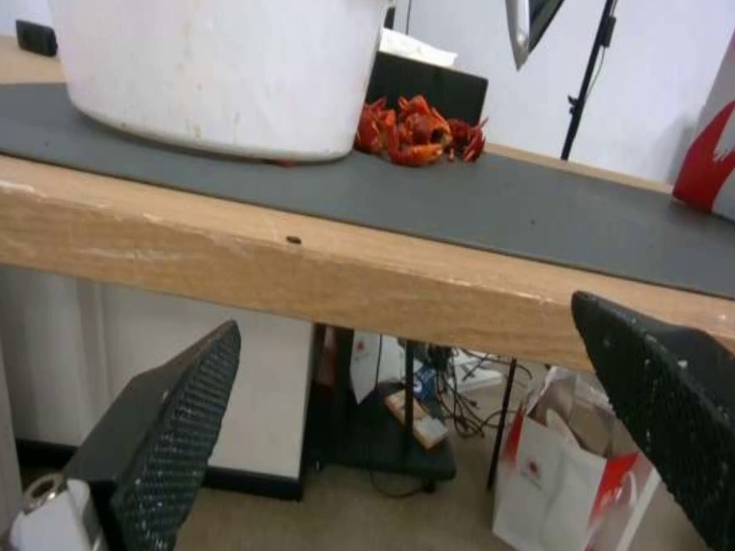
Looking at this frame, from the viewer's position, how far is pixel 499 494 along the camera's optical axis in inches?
41.28

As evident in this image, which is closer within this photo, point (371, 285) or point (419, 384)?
point (371, 285)

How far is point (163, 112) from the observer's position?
201 millimetres

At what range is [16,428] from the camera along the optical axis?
911 mm

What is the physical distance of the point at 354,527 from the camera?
1.007 m

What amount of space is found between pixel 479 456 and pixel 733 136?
100.9cm

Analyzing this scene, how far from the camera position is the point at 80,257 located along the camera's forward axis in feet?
0.453

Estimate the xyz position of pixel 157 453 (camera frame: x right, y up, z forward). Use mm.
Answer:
(-39, -25, 73)

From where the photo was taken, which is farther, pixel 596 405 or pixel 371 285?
pixel 596 405

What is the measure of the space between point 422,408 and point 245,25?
1.165 metres

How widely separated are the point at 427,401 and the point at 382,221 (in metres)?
1.184

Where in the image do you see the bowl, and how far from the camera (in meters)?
(214, 66), 0.196 meters

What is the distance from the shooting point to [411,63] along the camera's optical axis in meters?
0.594

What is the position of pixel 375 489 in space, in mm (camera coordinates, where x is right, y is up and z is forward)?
(22, -454, 1111)

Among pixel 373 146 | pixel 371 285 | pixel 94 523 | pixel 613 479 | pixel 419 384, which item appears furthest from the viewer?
pixel 419 384

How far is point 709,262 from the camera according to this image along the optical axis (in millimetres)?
246

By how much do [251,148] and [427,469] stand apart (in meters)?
1.044

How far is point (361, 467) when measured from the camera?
1.104m
